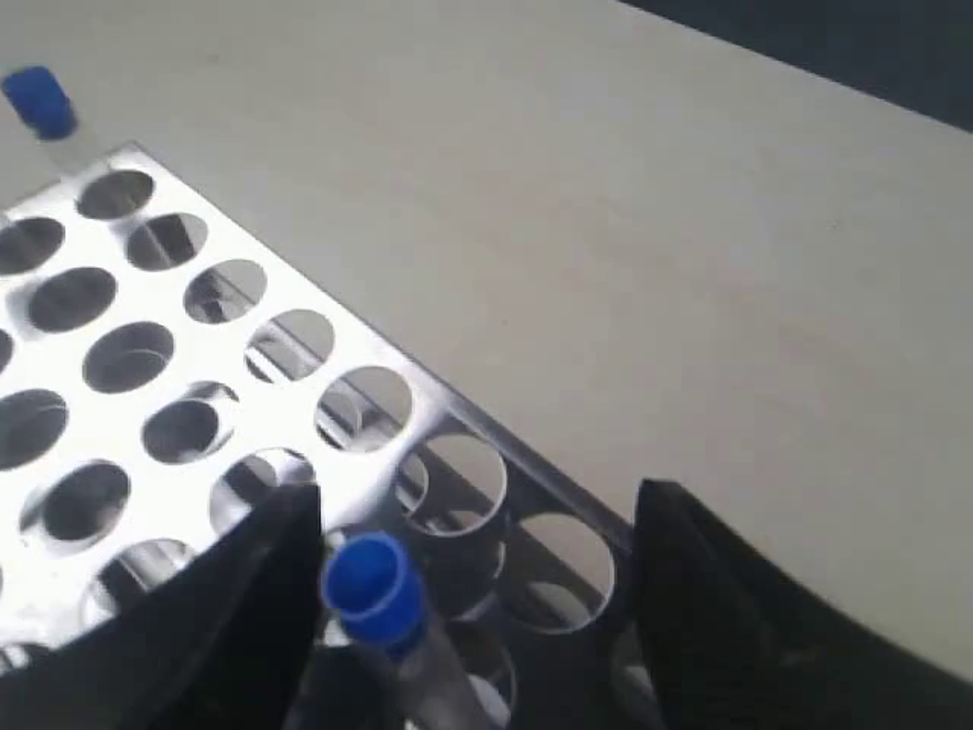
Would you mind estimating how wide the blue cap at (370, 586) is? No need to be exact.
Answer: 1 cm
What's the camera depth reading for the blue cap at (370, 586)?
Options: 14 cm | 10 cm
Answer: 10 cm
